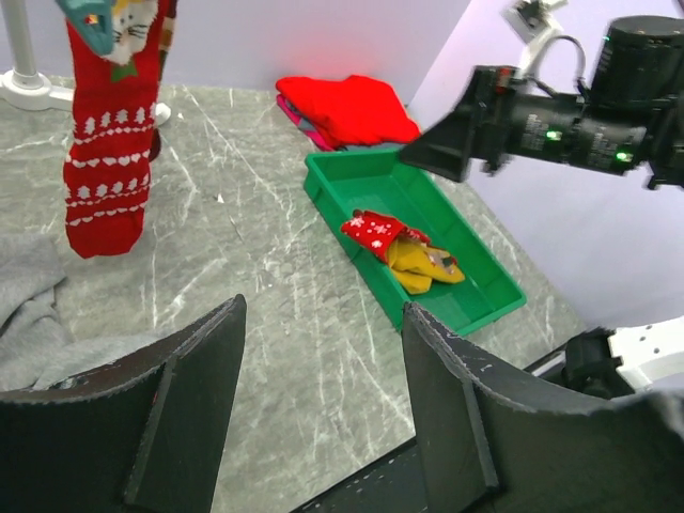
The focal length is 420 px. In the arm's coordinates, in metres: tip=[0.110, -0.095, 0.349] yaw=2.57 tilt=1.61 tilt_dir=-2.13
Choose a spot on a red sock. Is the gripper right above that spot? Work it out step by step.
Red sock: pixel (114, 98)
Where the gripper would land: (183, 503)
Gap right in the picture: about -0.142 m
Gap up in the picture: about 0.215 m
Picture right, in the arm's axes = (cos(yaw), sin(yaw)) = (cos(2.57), sin(2.57)) = (-0.841, 0.541)
Picture up, in the arm's axes = (-sin(yaw), cos(yaw)) = (-0.541, -0.841)
Move = gap right * picture right + gap up * picture up = -0.142 * (-0.841, 0.541) + 0.215 * (-0.541, -0.841) = (0.003, -0.258) m
Target = tip + move = (0.110, -0.095) + (0.003, -0.258) = (0.113, -0.353) m
Length of the move = sqrt(0.003^2 + (-0.258)^2) = 0.258 m
Lined up (within 0.02 m)? 0.258 >= 0.02, so no
